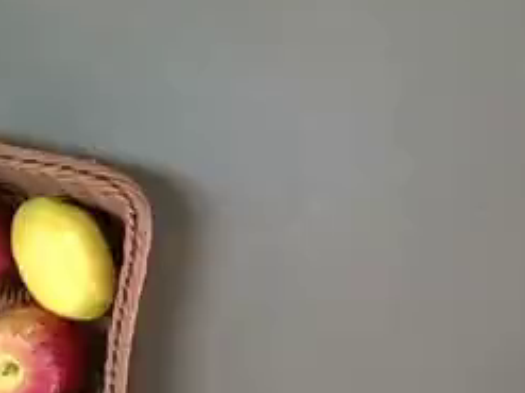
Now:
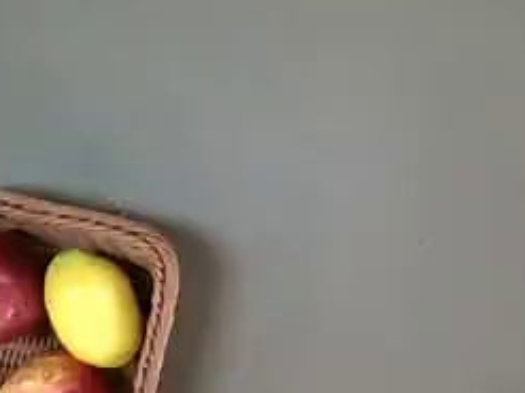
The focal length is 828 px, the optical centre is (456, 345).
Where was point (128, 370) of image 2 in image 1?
[102, 323]
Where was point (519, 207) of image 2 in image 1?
[507, 147]
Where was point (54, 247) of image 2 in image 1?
[20, 195]
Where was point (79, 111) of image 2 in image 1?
[43, 51]
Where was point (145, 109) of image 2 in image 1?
[113, 48]
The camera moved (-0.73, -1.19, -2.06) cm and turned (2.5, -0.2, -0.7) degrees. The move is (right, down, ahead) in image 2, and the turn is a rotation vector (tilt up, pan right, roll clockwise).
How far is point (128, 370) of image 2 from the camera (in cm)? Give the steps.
Match in image 1: (102, 323)
Lens distortion: small
With the camera's turn undone = (102, 323) rotated by (-2.5, 0.2, 0.7) degrees = (106, 355)
Disparity in x = 106 − 128 = -22 px
Pixels from centre = 106 − 456 = -350 px
Depth = (focal length × move right − pixels from centre × move ahead) ÷ disparity = (828 × (-0.73) − (-350) × (-2.06)) ÷ (-22) = (-604.44 − 721) ÷ (-22) = -1325.44 ÷ (-22) = 60.2 cm
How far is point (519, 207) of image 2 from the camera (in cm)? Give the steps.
Match in image 1: (507, 147)
Lens distortion: small
With the camera's turn undone = (507, 147) rotated by (-2.5, 0.2, 0.7) degrees = (512, 185)
Disparity in y = 185 − 207 = -22 px
Pixels from centre = 185 − 345 = -160 px
Depth = (focal length × move down − pixels from centre × move ahead) ÷ disparity = (828 × (-1.19) − (-160) × (-2.06)) ÷ (-22) = (-985.32 − 329.6) ÷ (-22) = -1314.92 ÷ (-22) = 59.8 cm
